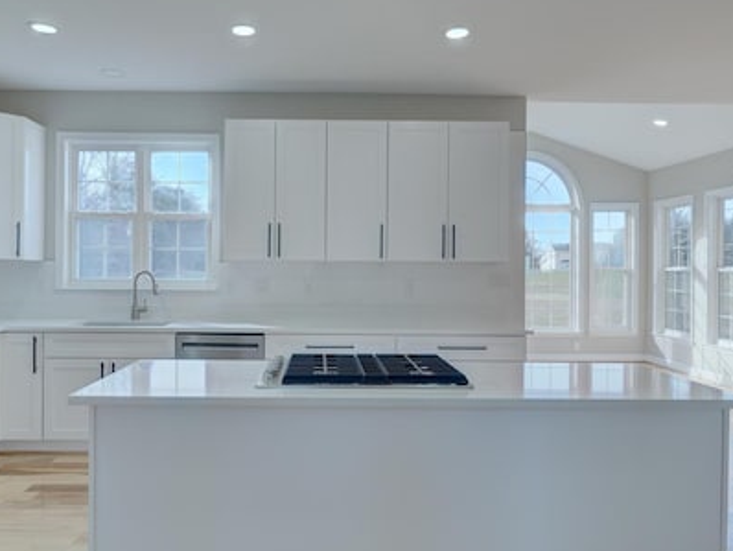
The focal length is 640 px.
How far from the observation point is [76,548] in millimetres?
2860

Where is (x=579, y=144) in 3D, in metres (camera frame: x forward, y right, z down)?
(8.88, 2.91, -1.80)

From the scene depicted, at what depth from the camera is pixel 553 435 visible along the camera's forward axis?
2.04 meters

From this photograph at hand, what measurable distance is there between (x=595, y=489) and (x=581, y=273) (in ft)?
24.1

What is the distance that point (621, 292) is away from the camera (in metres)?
9.15

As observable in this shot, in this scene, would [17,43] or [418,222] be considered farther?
[418,222]

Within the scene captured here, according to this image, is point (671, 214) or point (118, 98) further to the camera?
point (671, 214)

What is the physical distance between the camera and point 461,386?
6.78 feet

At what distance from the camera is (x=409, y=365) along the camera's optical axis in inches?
92.2

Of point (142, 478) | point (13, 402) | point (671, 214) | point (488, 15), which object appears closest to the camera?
point (142, 478)

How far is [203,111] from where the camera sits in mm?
4825

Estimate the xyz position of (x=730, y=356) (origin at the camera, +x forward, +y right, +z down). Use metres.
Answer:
(7.48, 4.13, 0.92)

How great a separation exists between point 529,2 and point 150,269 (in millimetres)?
3269

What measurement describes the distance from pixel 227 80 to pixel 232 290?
5.10ft

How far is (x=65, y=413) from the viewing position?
4188 mm

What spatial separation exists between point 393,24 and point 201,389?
7.80ft

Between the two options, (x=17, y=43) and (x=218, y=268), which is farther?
(x=218, y=268)

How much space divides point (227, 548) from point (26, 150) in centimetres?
357

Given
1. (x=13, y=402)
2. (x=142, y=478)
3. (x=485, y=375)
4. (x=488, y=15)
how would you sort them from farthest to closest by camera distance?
(x=13, y=402) → (x=488, y=15) → (x=485, y=375) → (x=142, y=478)

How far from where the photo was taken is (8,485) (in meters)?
3.64

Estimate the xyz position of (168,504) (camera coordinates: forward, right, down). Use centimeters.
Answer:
(196, -62, 71)

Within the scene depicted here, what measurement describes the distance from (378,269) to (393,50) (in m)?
1.66

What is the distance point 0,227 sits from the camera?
4.27m
